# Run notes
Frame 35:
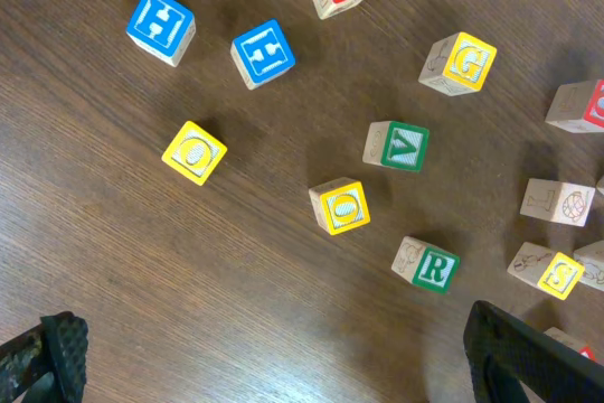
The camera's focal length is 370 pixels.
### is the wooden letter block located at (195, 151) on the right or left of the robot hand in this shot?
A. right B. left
B

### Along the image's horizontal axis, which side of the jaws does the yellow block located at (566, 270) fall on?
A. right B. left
A

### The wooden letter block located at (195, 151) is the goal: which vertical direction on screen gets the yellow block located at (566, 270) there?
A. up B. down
A

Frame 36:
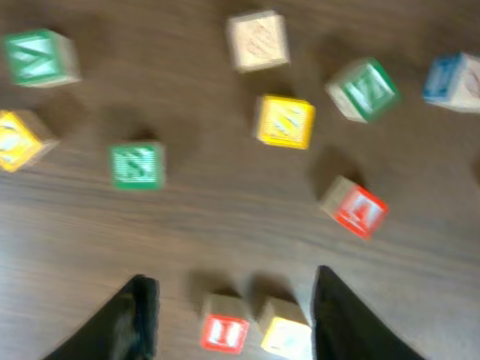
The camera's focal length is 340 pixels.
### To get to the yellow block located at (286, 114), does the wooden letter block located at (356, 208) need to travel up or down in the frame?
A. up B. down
A

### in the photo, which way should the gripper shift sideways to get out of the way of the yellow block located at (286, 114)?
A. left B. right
A

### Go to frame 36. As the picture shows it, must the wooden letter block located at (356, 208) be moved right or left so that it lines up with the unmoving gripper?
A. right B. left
B

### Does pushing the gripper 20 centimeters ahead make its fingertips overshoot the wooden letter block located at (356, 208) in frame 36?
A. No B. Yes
B

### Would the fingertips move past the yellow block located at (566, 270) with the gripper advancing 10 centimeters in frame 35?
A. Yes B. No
B

